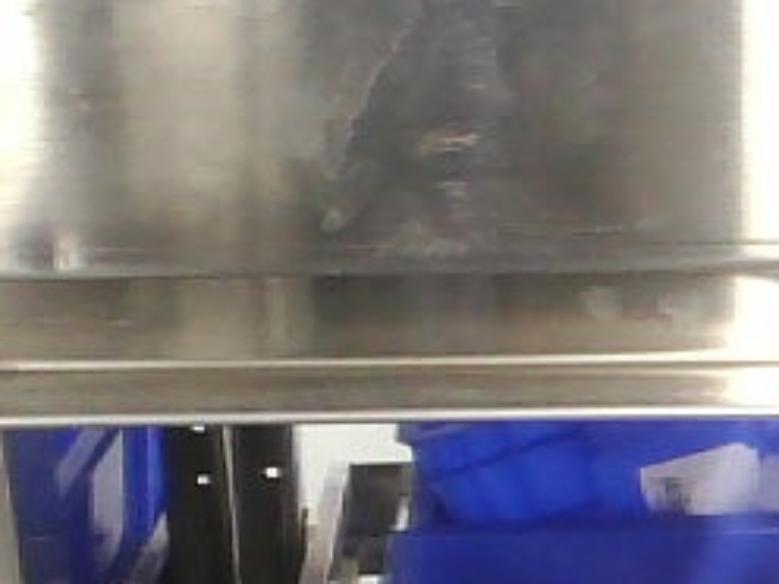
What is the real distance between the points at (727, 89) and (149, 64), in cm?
10.7
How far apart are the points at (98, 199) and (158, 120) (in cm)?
1.9
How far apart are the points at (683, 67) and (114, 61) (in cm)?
10.4
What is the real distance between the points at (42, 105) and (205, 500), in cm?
100.6
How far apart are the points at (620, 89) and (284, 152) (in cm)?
6.4
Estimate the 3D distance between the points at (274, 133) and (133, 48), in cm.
3.0
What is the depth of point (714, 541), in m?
0.898
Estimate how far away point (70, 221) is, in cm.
29.1
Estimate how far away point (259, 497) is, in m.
1.269
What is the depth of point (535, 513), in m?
0.950
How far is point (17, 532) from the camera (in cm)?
47.8
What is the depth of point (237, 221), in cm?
29.2
